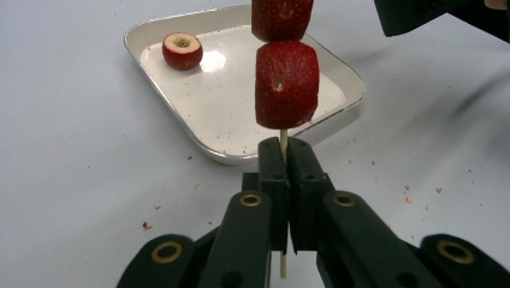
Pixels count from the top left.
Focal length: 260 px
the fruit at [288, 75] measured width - 0.020 m
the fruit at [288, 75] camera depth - 0.079 m
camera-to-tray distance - 0.191 m
